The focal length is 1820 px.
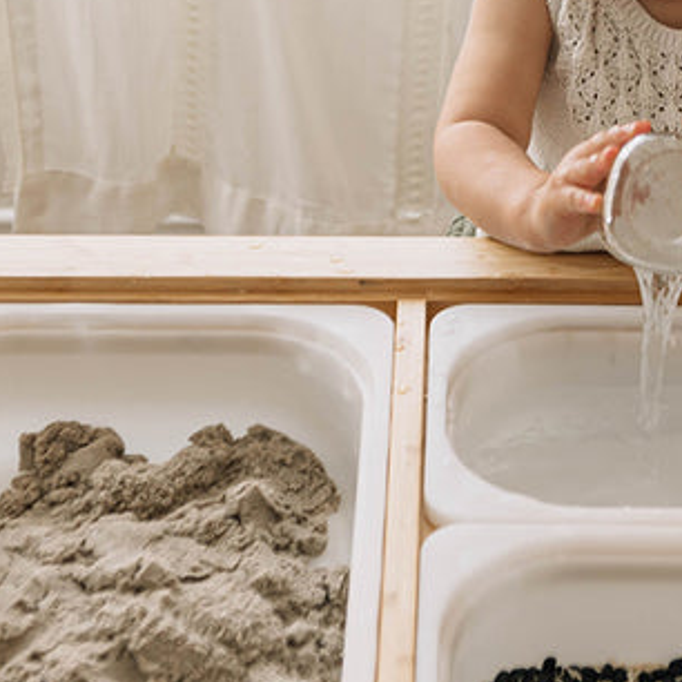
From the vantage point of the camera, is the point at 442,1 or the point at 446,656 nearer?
the point at 446,656

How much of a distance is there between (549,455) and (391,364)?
0.40ft

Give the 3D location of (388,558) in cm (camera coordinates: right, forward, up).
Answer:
(3, 105, -12)

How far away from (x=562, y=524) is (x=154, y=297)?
363 mm

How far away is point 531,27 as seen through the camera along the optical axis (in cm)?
149

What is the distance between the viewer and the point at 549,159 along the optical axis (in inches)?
63.3

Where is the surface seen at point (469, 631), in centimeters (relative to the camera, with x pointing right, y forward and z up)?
(7, 105, -17)

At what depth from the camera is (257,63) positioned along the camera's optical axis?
2.18 m

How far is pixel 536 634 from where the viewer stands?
1086 millimetres

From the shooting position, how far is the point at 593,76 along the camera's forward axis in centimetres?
151

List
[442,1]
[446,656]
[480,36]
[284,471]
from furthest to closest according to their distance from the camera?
[442,1]
[480,36]
[284,471]
[446,656]

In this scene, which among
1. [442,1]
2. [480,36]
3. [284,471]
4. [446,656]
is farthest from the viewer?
[442,1]

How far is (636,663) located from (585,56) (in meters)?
0.59

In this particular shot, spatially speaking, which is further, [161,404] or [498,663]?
[161,404]

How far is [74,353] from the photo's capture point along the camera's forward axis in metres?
1.29

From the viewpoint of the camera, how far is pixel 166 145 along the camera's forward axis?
87.9 inches

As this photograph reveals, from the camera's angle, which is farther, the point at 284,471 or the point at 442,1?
the point at 442,1

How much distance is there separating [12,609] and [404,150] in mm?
1243

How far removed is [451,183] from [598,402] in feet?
0.77

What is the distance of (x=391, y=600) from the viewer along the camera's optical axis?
3.37 ft

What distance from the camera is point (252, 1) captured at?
2.14 metres

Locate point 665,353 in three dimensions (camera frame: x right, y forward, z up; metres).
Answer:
(0.22, 1.24, -0.01)

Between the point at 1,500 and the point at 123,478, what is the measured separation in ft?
0.26
